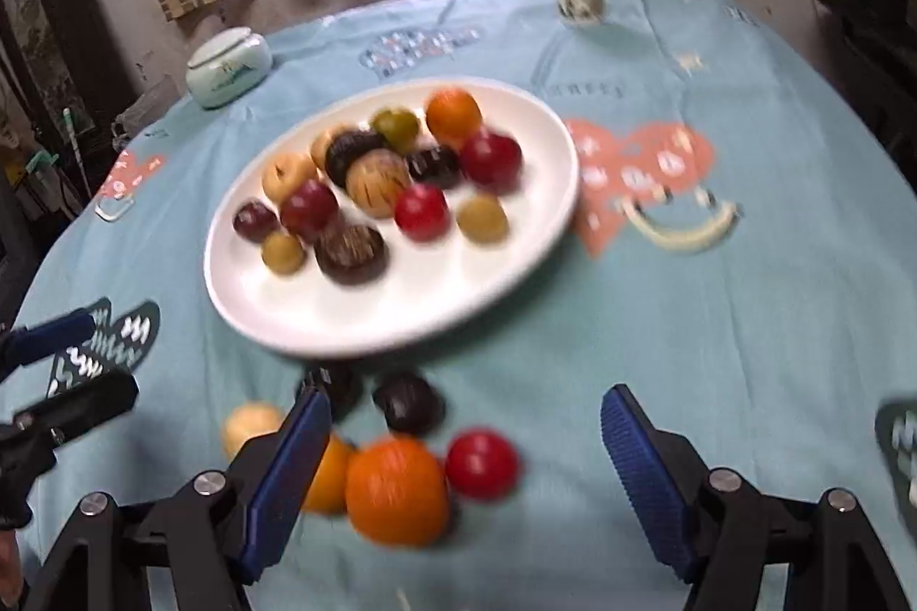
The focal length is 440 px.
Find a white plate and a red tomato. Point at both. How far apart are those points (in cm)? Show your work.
White plate: pixel (432, 286), depth ≈ 24.5 cm
Red tomato: pixel (484, 465), depth ≈ 15.9 cm
Difference in the image plane ≈ 7.2 cm
Depth difference = 24.5 - 15.9 = 8.6 cm
Distance = √(difference in the image plane² + depth difference²) = √(7.2² + 8.6²) = 11.2 cm
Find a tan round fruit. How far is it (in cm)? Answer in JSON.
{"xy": [284, 253], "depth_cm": 26.1}
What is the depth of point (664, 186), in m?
0.263
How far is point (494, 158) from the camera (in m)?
0.260
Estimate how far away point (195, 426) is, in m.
0.216
